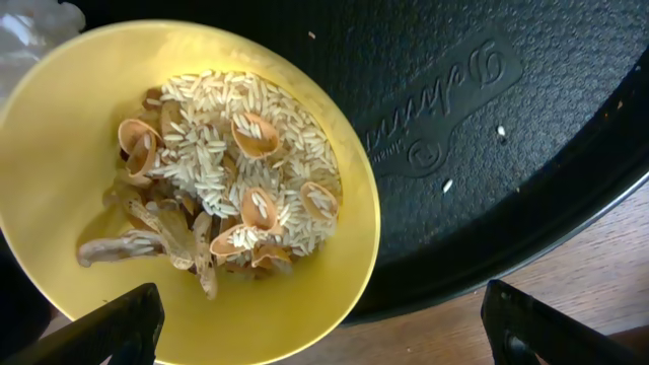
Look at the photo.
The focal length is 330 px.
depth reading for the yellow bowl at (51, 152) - 11cm.
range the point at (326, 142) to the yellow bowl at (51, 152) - 9cm.
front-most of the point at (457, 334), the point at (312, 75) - The point at (312, 75).
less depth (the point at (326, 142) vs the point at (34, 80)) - The point at (34, 80).
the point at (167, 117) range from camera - 13cm.
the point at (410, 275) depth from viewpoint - 16cm.
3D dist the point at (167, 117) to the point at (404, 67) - 9cm.
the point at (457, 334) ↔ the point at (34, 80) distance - 21cm.
